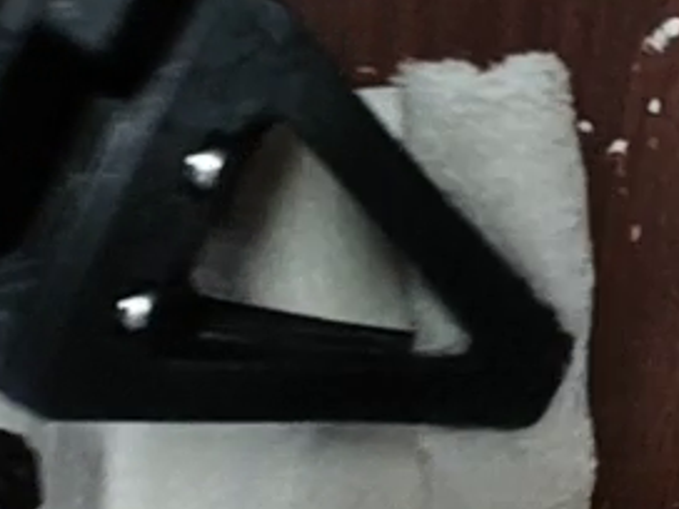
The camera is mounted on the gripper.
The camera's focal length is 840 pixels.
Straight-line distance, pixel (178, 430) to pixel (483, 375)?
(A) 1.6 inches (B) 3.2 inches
(B)
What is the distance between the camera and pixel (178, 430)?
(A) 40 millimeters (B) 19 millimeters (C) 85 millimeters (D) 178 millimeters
(D)
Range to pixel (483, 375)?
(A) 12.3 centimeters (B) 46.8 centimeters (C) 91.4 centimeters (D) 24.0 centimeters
(A)
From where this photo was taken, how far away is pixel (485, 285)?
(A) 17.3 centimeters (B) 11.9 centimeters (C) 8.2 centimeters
(B)
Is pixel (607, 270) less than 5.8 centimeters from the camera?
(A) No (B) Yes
(A)
